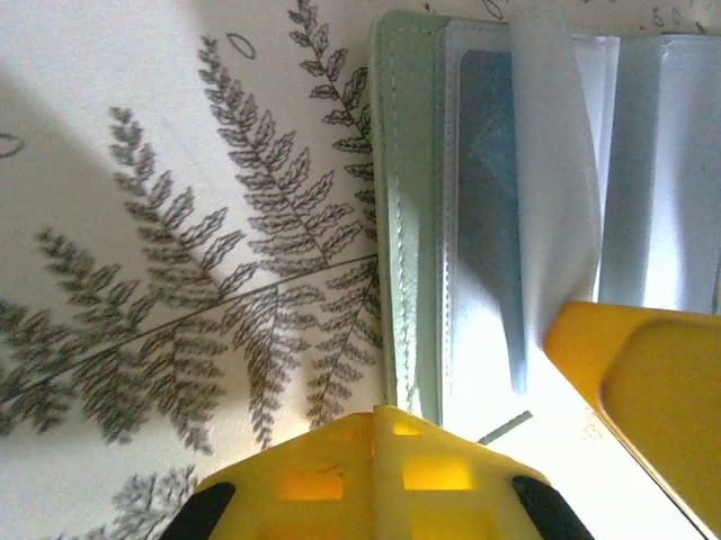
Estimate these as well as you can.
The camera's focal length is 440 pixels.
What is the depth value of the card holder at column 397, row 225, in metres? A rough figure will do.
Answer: 0.09
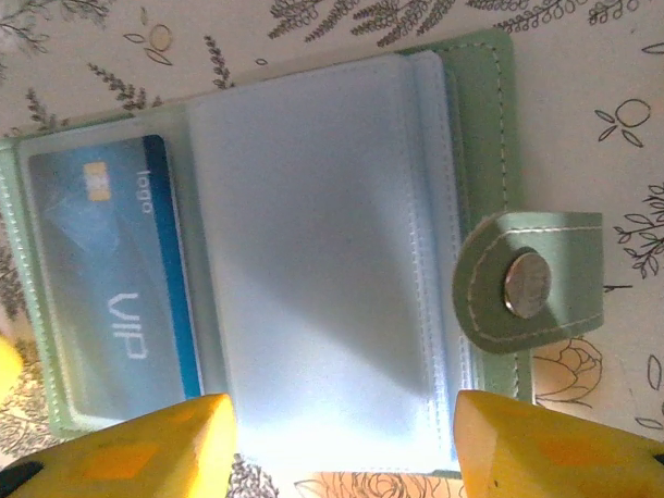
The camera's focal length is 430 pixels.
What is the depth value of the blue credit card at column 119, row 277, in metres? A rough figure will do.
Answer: 0.13
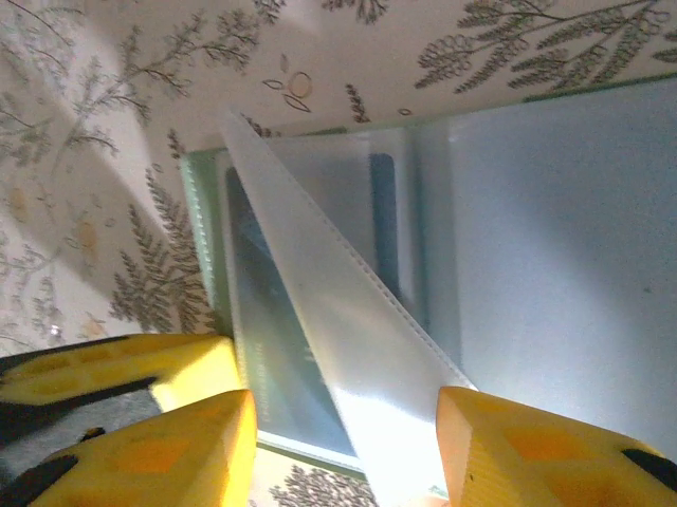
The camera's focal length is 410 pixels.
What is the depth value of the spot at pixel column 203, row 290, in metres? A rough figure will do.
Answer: 0.15
